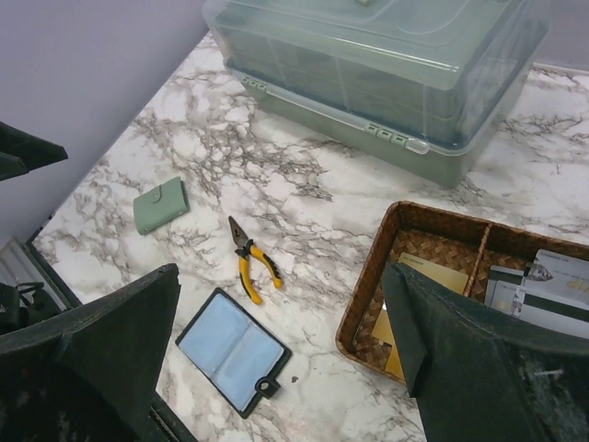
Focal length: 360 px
Prompt: Verify: width of the card holder at pixel (237, 354) > 6 cm?
Response: Yes

Prompt: What is the distance between the sage-green wallet at pixel (164, 203) and the card holder at pixel (237, 354), measured point to point? (Unit: cm)
Response: 31.2

Prompt: For this image, determine the depth of the card holder at pixel (237, 354). (Unit: cm)
Response: 49.6

